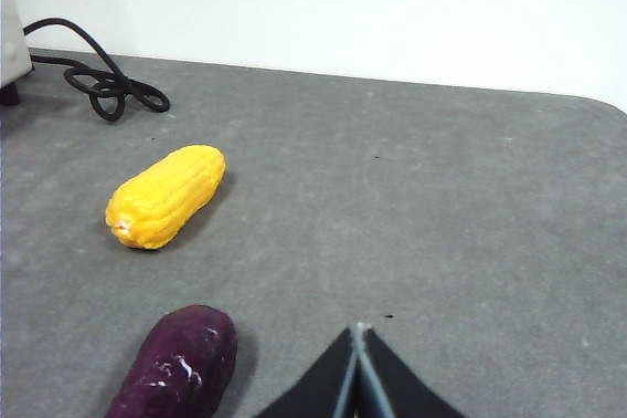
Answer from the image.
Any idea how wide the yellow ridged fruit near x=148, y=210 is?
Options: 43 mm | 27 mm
43 mm
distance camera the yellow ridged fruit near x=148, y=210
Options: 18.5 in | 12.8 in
12.8 in
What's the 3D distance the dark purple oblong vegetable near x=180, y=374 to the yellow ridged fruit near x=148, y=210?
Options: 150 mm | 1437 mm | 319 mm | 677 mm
150 mm
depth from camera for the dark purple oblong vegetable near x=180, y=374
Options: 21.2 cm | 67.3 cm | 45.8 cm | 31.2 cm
21.2 cm
